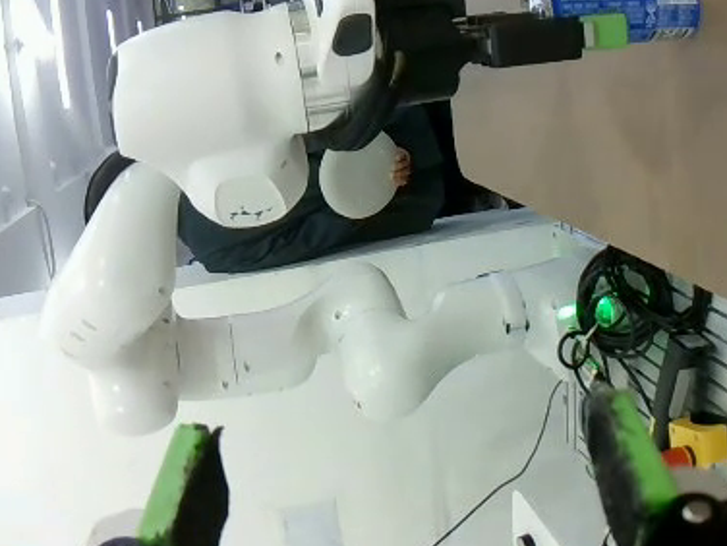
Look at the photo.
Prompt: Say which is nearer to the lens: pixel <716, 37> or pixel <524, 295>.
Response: pixel <716, 37>

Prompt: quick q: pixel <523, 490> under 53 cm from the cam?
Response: no

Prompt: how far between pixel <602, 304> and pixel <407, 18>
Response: 58.1 cm

